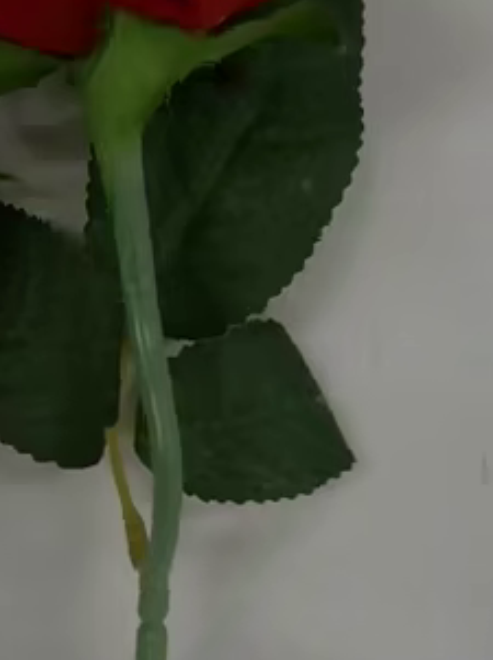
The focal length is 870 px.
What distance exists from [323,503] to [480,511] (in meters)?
0.03

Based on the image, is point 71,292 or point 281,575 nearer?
point 71,292

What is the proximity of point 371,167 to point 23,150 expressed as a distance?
0.206 feet

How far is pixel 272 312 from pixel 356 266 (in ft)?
0.06

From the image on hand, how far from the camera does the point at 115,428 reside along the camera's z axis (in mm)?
161

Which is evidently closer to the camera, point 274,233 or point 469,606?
point 274,233

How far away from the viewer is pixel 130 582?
16.7 centimetres

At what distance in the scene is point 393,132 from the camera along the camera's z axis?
0.16 m

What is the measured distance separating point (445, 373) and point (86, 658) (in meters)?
0.09

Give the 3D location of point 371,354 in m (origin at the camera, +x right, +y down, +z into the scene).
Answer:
(0.023, 0.005, 0.167)

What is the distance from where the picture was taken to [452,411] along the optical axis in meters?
0.17

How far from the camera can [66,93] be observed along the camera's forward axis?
0.15 metres

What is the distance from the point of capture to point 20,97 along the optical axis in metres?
0.15

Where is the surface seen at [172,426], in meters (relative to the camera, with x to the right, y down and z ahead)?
(-0.014, 0.018, 0.155)

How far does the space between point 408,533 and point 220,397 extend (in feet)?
0.16

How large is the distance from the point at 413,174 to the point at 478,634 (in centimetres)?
9.3

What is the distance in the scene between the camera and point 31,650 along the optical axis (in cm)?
16.7

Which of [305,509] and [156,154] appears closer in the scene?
[156,154]

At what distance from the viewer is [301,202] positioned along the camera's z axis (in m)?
0.15

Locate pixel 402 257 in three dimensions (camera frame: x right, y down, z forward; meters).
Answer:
(0.028, -0.013, 0.165)

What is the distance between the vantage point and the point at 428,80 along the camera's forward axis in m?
0.16
